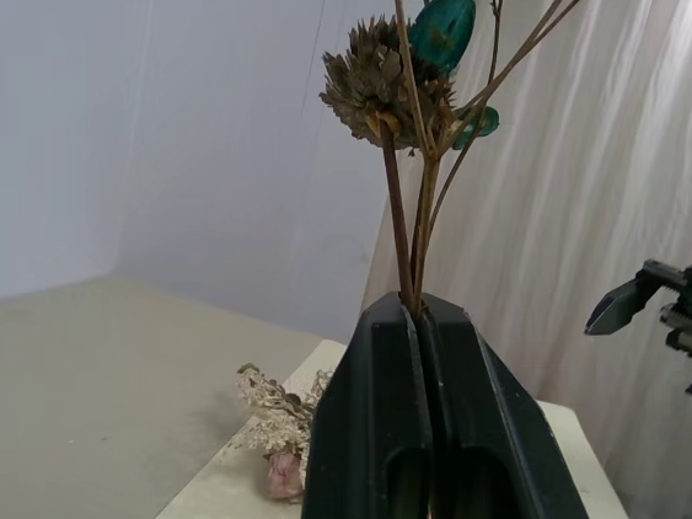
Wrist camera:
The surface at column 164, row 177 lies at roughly 906 mm from the camera.
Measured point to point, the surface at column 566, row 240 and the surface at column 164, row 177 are 1132 mm apart.
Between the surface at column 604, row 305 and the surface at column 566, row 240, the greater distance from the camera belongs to the surface at column 566, row 240.
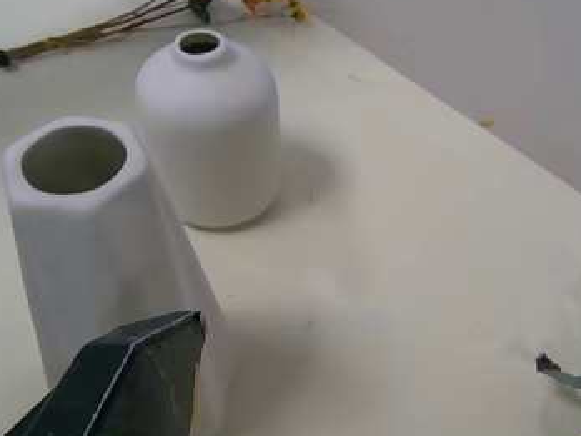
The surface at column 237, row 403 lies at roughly 296 mm from the camera.
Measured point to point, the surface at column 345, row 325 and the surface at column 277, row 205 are 88 mm apart.
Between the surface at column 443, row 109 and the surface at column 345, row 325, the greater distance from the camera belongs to the surface at column 443, row 109.
